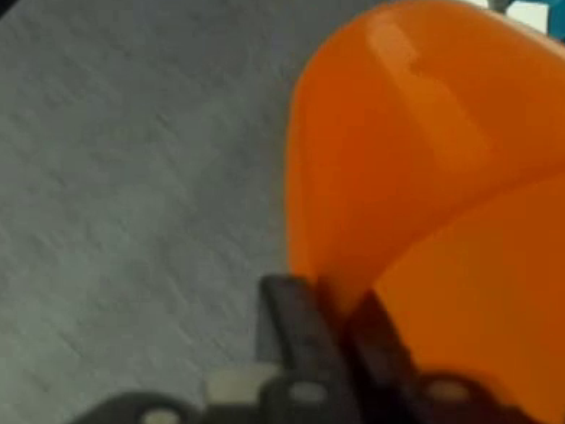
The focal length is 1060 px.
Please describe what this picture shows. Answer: The picture shows a close view of dark gripper fingers at the edge of a smooth, glossy orange object, possibly a cup or bowl, on a grey surface.
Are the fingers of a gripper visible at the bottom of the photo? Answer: Yes, dark gripper fingers are visible at the bottom.
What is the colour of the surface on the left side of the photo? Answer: Grey.
Find the depth of the cup at [413, 107]. Answer: 7 inches or so.
